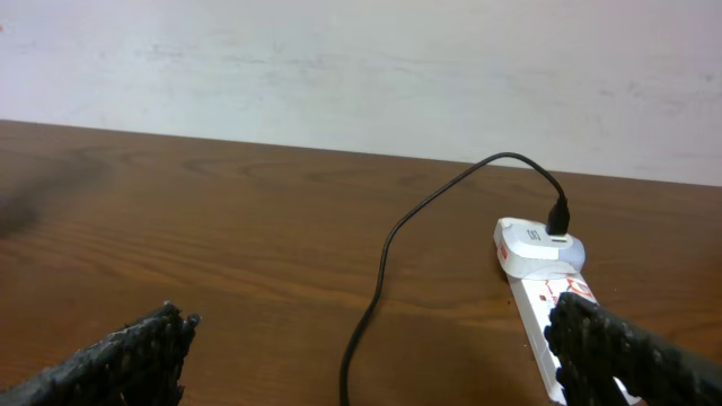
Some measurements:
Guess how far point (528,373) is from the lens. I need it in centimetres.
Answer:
Somewhere near 27.2 centimetres.
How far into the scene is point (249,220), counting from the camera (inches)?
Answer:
Depth: 17.1 inches.
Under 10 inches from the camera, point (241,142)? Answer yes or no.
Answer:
No
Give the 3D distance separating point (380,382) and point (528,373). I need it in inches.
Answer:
My estimate is 4.4 inches.
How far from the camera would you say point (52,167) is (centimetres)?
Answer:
It's about 53.5 centimetres away.
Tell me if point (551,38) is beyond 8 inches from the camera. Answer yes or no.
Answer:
Yes
